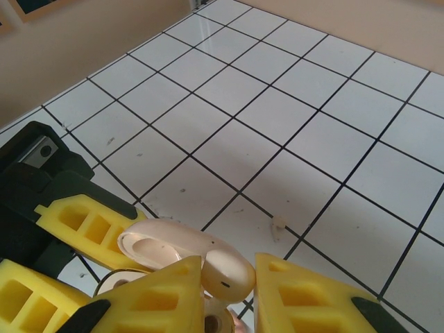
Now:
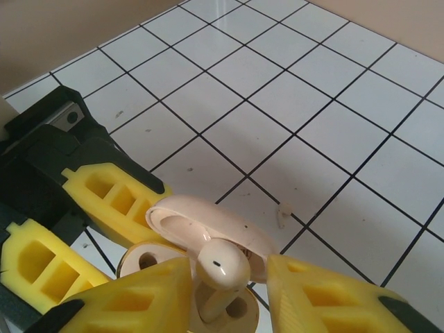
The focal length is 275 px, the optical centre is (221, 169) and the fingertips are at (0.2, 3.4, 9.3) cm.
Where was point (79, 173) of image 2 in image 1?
[52, 208]
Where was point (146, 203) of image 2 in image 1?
[119, 230]
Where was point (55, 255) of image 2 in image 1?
[32, 292]
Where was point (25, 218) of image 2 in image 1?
[1, 259]
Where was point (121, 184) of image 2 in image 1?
[94, 213]
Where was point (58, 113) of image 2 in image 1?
[30, 149]
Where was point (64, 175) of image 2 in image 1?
[37, 212]
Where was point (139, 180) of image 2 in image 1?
[112, 207]
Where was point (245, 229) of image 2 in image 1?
[212, 245]
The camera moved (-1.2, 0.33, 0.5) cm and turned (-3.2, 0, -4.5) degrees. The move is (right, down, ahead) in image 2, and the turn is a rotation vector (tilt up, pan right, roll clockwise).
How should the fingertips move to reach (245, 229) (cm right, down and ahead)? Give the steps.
Same point in image 1: (212, 245)
Lens distortion: small
Corrected for the turn = (212, 245) rotated by (3.2, 0, 4.5) degrees = (207, 228)
Shift in x = 207 − 245 = -38 px
Pixels from centre = 207 − 221 = -14 px
Depth = (focal length × move right − pixels from centre × move ahead) ÷ shift = (275 × (-1.2) − (-14) × 0.5) ÷ (-38) = (-330 − (-7)) ÷ (-38) = -323 ÷ (-38) = 8.5 cm
Right of the camera = (x − centre x) × depth ÷ focal length = (245 − 221) × 8.5 ÷ 275 = 0.7 cm
Down from the camera = (y − centre y) × depth ÷ focal length = (229 − 169) × 8.5 ÷ 275 = 1.9 cm
Offset = (right, down, depth) − fingertips = (0.7, 1.9, 8.5) − (0.2, 3.4, 9.3) = (0.5, -1.5, -0.8) cm
Would the fingertips close on that exact spot? maybe
